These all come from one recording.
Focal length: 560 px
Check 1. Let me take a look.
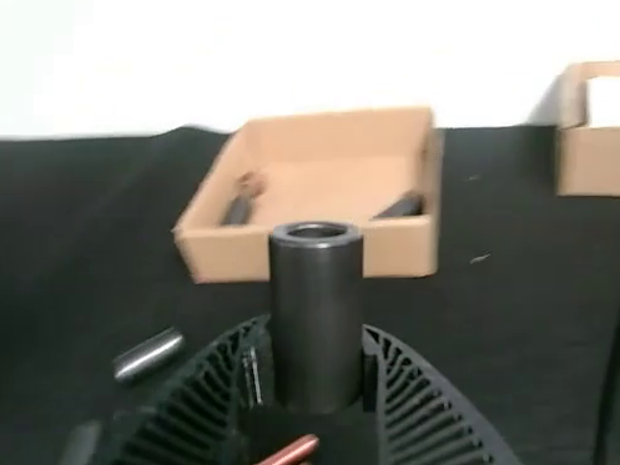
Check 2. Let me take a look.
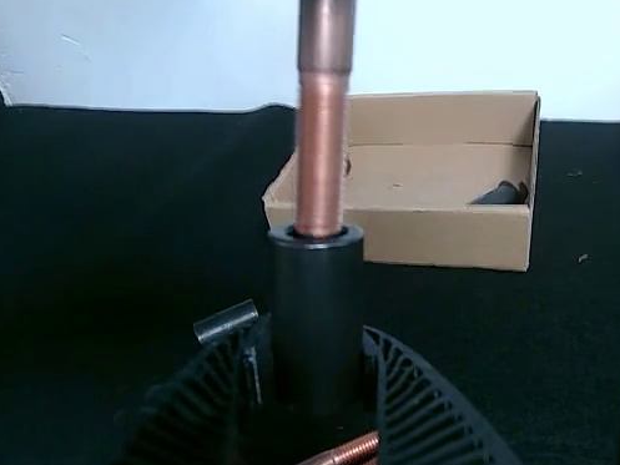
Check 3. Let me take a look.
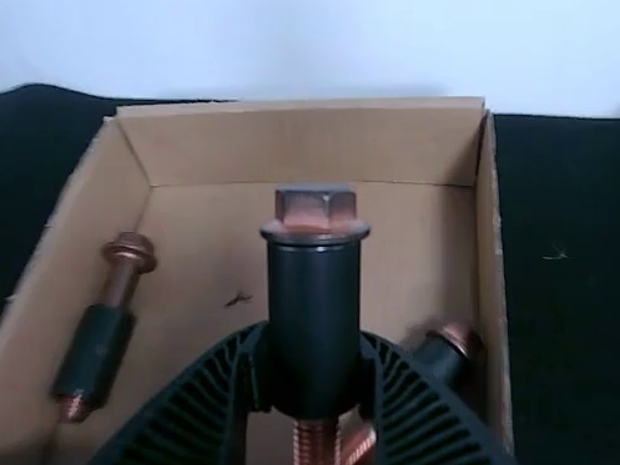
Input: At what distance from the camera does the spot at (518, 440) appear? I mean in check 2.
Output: Somewhere near 9.3 in.
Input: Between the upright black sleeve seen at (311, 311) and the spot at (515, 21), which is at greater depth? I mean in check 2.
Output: the spot at (515, 21)
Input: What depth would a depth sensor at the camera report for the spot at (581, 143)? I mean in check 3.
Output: Estimated at 9.8 in.
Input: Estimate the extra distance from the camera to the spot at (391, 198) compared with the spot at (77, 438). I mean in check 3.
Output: Looks like 1.5 in.
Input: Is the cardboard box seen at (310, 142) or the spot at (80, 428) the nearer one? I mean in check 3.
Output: The spot at (80, 428), I think.
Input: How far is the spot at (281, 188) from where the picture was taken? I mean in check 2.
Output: I'd estimate 14.3 in.
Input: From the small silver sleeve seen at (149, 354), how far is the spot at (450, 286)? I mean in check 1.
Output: 7.1 in
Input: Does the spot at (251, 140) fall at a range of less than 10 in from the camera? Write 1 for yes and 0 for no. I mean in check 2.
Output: 0
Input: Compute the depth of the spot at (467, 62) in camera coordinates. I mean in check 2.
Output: I'd estimate 17.7 in.
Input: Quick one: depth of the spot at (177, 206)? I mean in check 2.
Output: Looks like 17.4 in.
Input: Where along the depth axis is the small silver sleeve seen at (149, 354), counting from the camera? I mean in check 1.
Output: I'd estimate 12.9 in.
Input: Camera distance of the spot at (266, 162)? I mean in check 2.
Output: The spot at (266, 162) sits about 18.6 in away.
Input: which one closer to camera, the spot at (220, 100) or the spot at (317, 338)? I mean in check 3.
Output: The spot at (317, 338) is closer.
